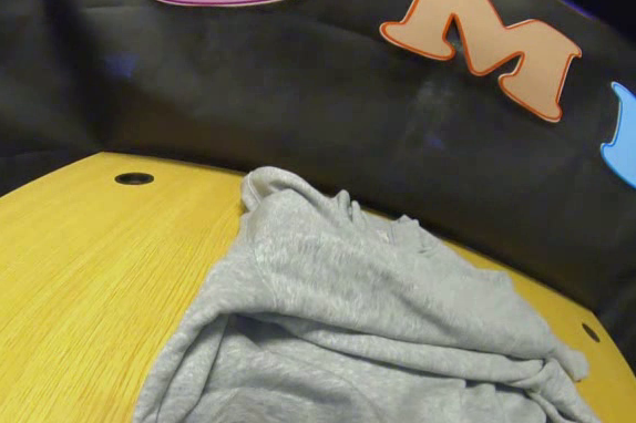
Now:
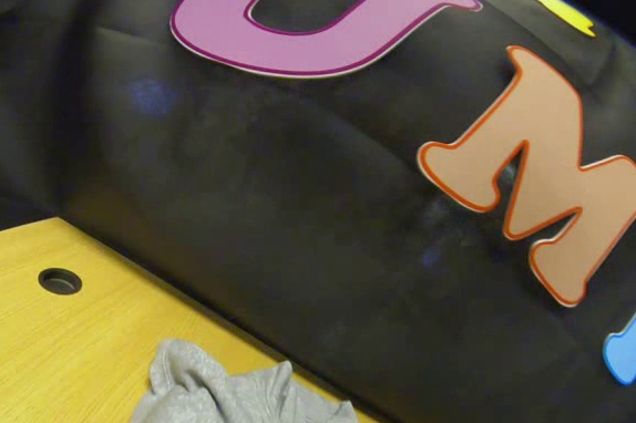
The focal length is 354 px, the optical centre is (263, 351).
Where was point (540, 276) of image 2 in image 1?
[516, 99]
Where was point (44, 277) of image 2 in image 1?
[119, 179]
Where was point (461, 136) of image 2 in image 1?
[405, 15]
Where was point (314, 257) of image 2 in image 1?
[335, 113]
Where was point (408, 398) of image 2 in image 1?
[453, 215]
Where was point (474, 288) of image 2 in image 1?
[466, 113]
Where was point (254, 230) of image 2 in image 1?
[281, 105]
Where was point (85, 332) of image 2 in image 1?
[178, 201]
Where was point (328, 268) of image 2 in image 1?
[349, 119]
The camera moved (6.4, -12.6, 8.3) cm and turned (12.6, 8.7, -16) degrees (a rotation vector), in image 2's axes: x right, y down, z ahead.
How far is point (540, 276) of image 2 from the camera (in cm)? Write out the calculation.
In image 1: (516, 99)
Lens distortion: too large to triangulate
Depth by eye ≈ 32.1 cm
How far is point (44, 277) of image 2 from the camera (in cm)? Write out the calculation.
In image 1: (119, 179)
Lens distortion: too large to triangulate
Depth by eye ≈ 34.6 cm
